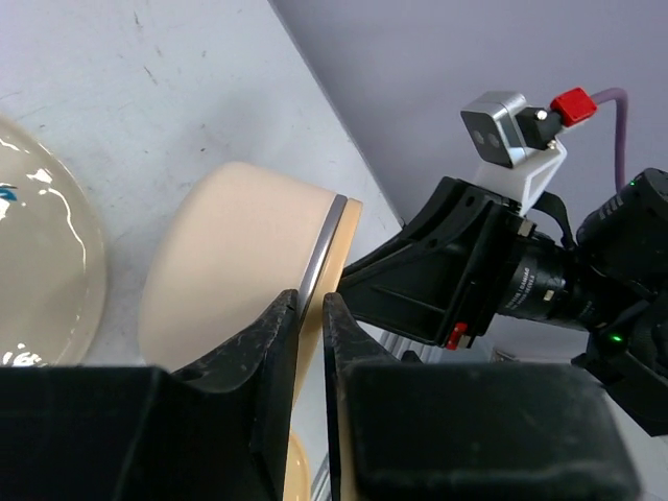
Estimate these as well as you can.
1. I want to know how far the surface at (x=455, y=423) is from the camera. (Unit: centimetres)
3.1 cm
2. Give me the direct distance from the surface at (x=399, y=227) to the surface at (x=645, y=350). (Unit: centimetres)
35.1 cm
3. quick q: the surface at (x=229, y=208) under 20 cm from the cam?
yes
